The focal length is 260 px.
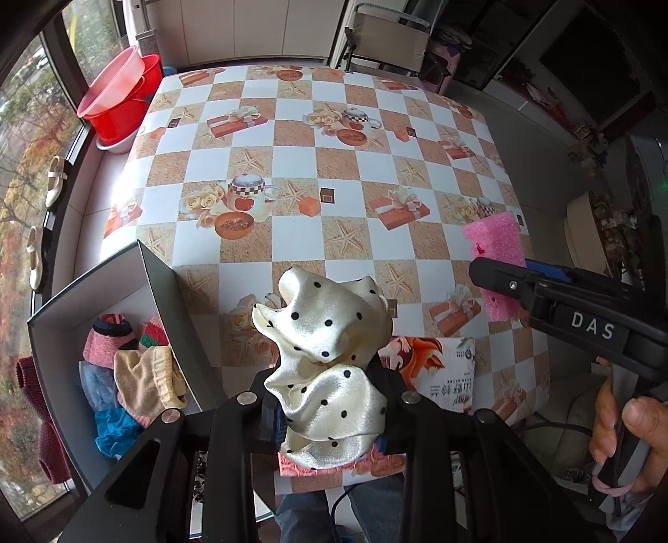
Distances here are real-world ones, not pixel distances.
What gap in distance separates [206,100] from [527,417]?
2.761ft

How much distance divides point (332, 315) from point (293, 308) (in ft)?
0.04

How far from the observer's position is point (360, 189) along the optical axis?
35.7 centimetres

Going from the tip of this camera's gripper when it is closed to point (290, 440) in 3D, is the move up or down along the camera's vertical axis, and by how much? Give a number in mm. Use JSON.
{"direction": "down", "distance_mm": 21}

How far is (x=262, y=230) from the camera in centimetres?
31.5

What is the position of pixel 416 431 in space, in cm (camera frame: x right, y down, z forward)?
(2.6, 4.3, 6.4)

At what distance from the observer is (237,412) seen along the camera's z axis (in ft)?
0.23

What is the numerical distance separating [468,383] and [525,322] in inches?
9.56

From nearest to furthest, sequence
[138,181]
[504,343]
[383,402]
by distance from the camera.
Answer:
[383,402] < [138,181] < [504,343]

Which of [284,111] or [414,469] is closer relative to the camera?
[414,469]

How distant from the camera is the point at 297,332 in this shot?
3.32 inches

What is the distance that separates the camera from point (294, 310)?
85mm

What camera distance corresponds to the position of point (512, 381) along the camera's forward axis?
0.34 metres

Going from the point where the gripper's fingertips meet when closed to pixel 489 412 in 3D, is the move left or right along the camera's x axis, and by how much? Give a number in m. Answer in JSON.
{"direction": "right", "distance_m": 0.054}

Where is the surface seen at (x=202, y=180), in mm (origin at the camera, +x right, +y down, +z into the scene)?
(-178, -148, 311)

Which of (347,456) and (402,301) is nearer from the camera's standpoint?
(347,456)

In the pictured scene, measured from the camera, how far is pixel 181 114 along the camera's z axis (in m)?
0.33

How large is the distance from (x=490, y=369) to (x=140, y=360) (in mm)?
478

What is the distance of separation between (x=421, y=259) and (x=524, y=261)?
0.21 meters

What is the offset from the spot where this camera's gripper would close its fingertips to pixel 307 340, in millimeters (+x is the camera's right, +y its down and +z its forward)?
(-6, -17, -47)

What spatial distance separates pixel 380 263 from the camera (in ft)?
1.10

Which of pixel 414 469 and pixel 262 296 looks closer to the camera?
pixel 414 469

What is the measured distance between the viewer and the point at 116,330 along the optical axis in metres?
0.21

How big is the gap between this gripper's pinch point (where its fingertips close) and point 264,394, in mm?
53

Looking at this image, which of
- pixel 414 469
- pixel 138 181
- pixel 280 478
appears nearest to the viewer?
pixel 414 469

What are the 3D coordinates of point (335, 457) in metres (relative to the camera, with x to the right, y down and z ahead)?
(0.003, 0.061, 0.076)

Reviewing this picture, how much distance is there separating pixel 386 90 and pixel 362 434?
1.919ft
